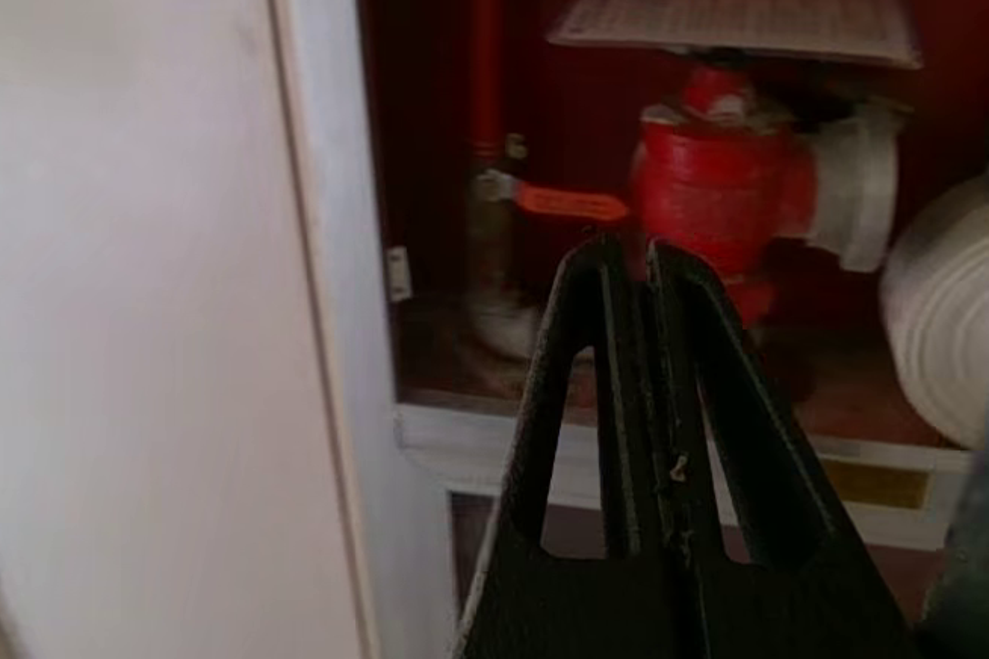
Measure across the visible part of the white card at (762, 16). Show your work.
Physical span ≈ 19.7 cm
Edge pixels: (571, 4), (912, 26)
Span in the image = √((912 - 571)² + (26 - 4)²) = 342 px
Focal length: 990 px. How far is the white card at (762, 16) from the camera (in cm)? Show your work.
Distance from the camera = focal length × physical span / span in the image = 990 × 19.7 / 342 = 57.0 cm
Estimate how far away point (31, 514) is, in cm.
117.7
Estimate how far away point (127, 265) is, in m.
0.947
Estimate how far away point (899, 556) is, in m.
0.669
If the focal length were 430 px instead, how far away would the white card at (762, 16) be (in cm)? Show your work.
Distance from the camera = focal length × physical span / span in the image = 430 × 19.7 / 342 = 24.8 cm
